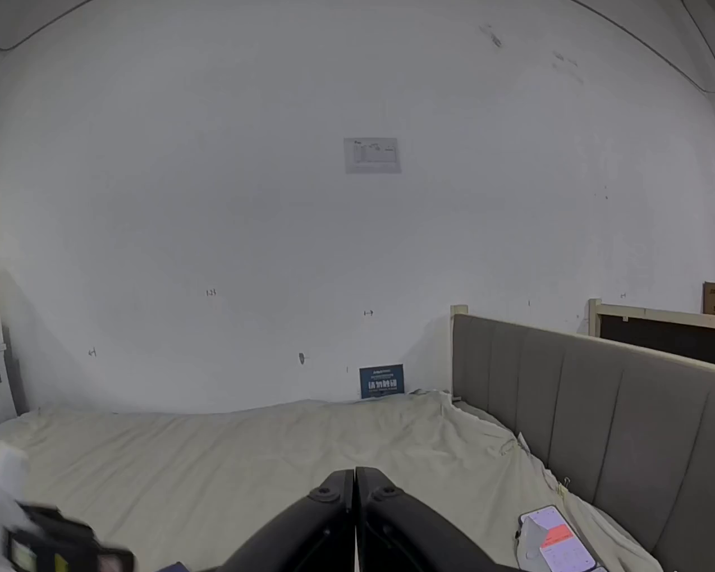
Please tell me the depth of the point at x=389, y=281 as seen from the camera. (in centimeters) 125.5 cm.
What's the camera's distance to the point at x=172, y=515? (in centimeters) 46.0 cm.
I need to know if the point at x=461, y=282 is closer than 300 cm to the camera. Yes.
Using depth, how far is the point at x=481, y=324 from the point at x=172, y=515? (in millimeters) 968 mm.
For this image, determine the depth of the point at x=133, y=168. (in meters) 1.140 m.
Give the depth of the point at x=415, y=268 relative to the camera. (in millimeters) 1268 mm.
